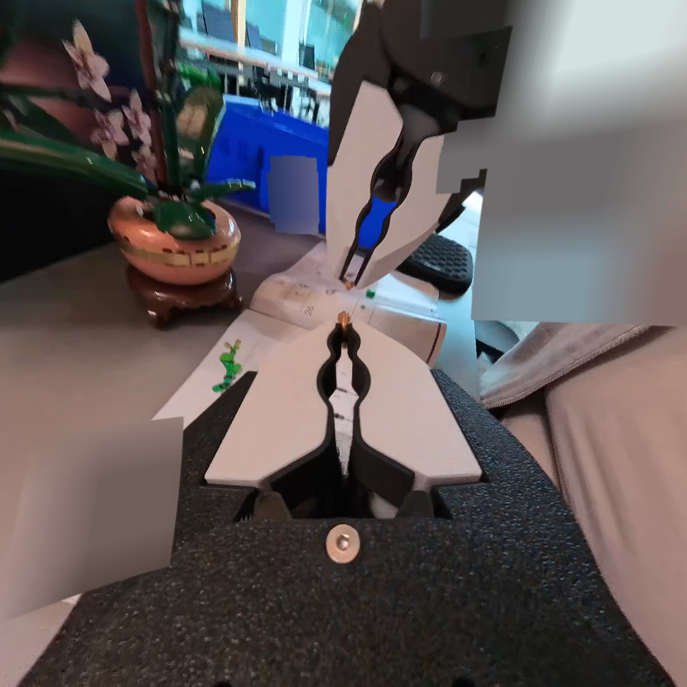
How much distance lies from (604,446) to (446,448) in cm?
16.5

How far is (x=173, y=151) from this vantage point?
7.00 inches

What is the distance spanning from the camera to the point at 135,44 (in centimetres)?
22.3

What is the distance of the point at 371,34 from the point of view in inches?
5.31

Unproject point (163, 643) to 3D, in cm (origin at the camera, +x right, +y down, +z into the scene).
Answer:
(-2.5, 4.1, 4.0)

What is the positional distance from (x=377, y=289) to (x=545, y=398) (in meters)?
0.201

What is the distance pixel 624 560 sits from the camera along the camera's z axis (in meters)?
0.144

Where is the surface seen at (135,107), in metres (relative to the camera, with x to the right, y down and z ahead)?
(-0.174, -0.198, 0.242)

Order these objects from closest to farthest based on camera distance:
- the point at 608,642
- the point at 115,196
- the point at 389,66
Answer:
the point at 608,642 → the point at 389,66 → the point at 115,196

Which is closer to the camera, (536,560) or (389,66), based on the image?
(536,560)

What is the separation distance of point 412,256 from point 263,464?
38.4 centimetres

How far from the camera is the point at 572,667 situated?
0.038 metres

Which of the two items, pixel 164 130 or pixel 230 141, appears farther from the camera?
pixel 230 141

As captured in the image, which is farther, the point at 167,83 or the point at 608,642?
the point at 167,83

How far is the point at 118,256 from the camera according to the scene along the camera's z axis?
10.35 inches

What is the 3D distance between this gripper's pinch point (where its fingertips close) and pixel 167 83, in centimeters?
16.6

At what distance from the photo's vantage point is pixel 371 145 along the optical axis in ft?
0.470

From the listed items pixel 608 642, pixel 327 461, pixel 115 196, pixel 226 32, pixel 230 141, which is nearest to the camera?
pixel 608 642

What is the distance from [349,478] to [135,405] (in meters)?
0.134

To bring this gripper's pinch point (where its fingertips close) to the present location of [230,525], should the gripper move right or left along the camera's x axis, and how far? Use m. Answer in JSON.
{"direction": "left", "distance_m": 0.021}

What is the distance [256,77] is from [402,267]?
3.169 meters

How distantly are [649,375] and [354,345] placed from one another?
17.5 centimetres

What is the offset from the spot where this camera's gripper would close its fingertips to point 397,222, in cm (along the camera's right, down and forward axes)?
(2.8, -5.4, 0.6)

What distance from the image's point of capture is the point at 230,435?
74 millimetres

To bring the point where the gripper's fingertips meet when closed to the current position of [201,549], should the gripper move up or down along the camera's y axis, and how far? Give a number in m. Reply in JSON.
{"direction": "down", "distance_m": 0.044}

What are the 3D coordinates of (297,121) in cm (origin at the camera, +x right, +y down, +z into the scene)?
(-7.7, -37.6, 48.8)

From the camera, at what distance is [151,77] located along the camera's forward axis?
0.156 m
